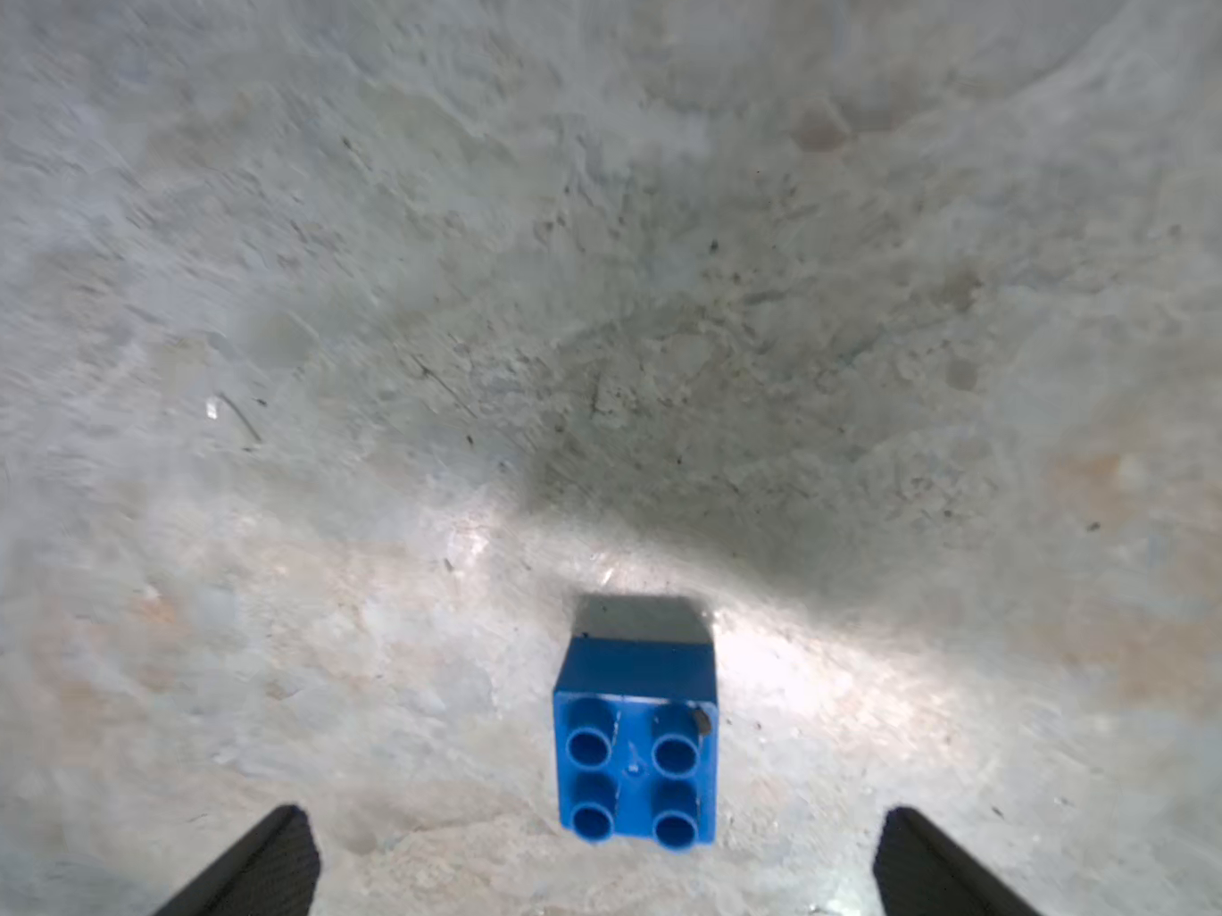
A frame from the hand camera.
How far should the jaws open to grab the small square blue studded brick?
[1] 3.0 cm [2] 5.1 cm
1
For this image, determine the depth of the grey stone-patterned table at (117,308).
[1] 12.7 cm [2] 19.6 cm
1
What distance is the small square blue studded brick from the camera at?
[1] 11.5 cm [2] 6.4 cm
1
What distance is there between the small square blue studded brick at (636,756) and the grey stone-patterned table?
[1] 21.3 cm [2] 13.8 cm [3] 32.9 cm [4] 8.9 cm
2
